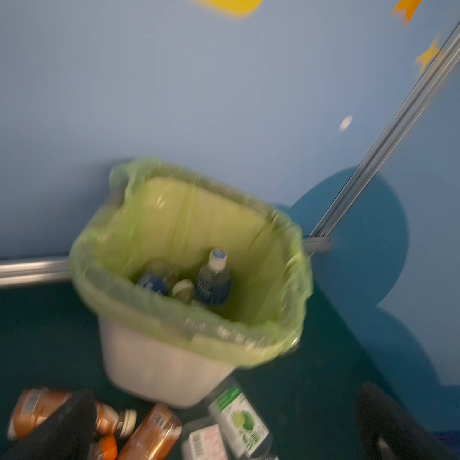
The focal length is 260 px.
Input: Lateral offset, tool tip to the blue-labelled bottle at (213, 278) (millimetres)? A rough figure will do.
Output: Left by 12 mm.
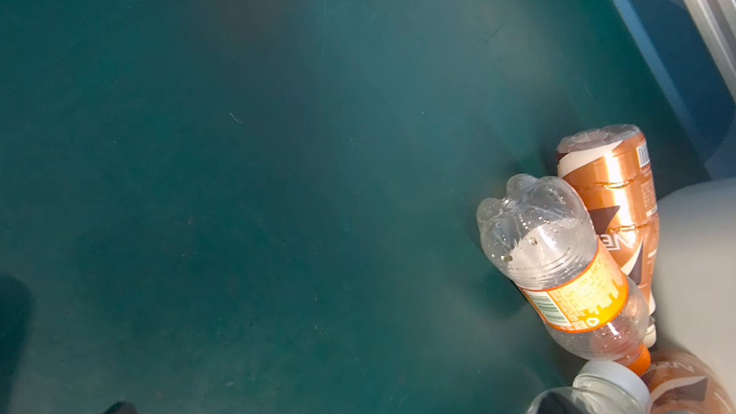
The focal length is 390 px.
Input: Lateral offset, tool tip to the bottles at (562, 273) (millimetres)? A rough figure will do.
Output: Right by 135 mm.
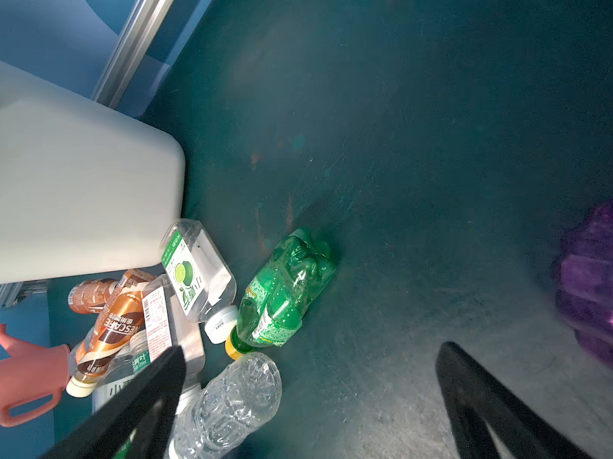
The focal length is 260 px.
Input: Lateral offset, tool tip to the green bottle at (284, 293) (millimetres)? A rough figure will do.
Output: Left by 15 mm.
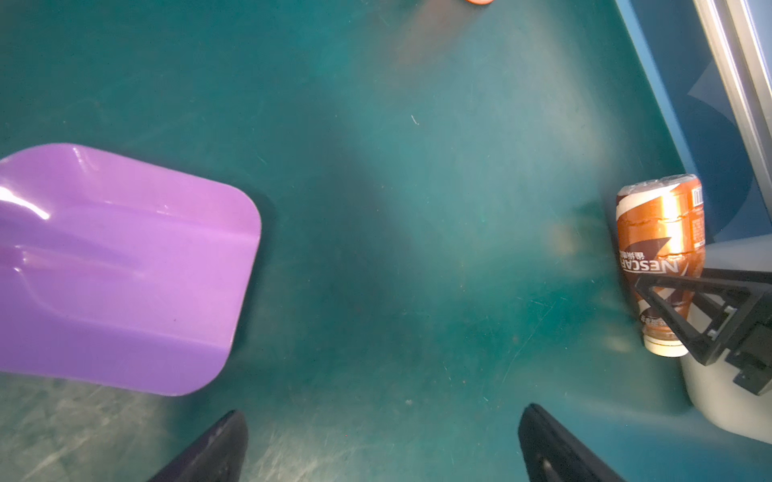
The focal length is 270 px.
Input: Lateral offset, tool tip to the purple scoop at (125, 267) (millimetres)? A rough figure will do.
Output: Left by 96 mm.
